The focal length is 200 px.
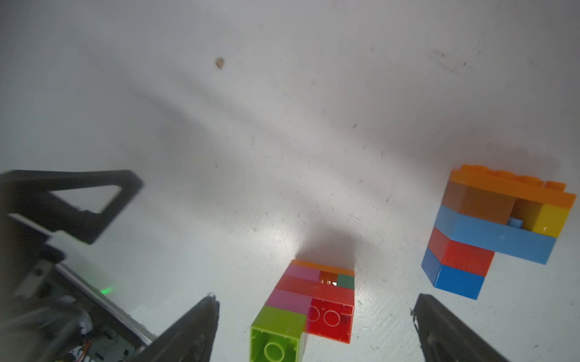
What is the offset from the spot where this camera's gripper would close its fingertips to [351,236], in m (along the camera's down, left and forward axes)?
(-0.008, -0.041, 0.102)

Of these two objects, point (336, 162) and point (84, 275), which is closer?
point (336, 162)

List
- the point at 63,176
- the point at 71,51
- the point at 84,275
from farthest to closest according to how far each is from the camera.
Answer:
the point at 84,275 > the point at 71,51 > the point at 63,176

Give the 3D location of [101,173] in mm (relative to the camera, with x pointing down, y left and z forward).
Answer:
(-11, 155, 154)

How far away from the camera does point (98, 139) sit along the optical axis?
24.6 centimetres

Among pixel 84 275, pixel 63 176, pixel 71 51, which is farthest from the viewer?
pixel 84 275

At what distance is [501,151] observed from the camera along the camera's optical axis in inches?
6.39

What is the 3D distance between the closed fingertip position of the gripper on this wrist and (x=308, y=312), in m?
0.064

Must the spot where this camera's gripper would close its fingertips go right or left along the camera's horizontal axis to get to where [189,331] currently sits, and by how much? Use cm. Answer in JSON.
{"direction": "left", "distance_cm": 4.6}

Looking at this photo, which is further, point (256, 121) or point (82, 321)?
point (82, 321)

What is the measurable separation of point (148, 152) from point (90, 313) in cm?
22.3

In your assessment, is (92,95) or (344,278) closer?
(344,278)

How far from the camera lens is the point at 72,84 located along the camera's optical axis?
24.3 centimetres

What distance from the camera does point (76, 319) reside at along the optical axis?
9.91 inches

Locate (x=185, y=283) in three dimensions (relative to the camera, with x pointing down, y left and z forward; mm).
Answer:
(107, 143, 245)

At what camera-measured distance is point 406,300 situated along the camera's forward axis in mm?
193

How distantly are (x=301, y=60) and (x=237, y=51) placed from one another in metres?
0.065

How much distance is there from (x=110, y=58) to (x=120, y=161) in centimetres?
10.6

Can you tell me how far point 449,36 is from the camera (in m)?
0.160

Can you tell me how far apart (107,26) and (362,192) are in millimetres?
321

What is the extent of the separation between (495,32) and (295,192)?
0.197 m

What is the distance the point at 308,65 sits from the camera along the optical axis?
184 millimetres

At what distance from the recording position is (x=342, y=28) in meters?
0.174

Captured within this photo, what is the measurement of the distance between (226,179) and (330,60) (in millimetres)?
149

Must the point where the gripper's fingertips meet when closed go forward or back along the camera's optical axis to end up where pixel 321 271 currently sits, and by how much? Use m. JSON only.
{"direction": "forward", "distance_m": 0.101}

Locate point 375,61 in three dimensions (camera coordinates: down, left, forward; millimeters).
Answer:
(-102, -61, 172)

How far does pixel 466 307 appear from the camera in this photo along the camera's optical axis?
18.3 cm
